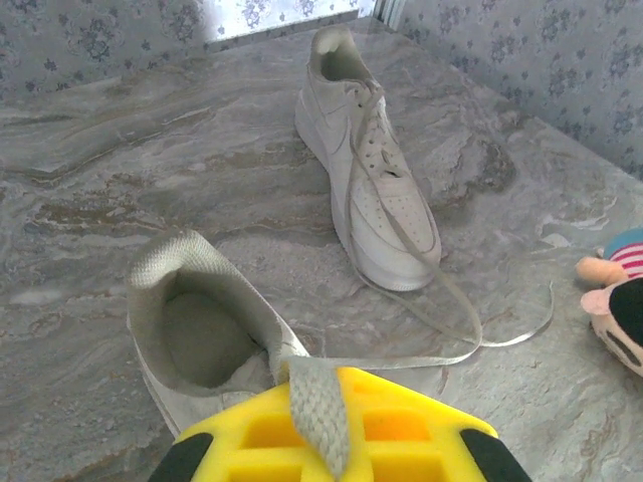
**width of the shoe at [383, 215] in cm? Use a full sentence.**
The physical width of the shoe at [383, 215] comes out to 7.6 cm.

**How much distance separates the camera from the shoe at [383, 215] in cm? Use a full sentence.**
The depth of the shoe at [383, 215] is 33.5 cm.

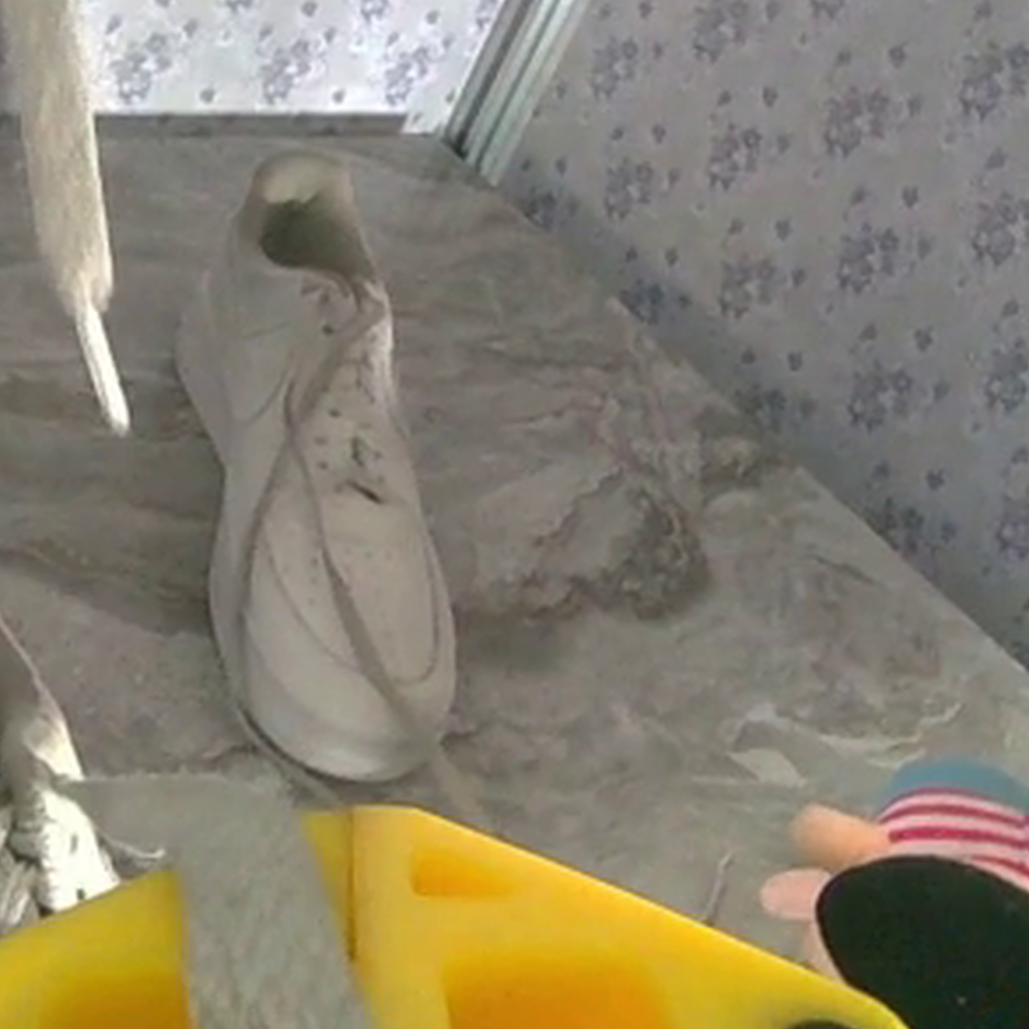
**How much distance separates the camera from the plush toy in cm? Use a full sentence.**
The depth of the plush toy is 45.8 cm.

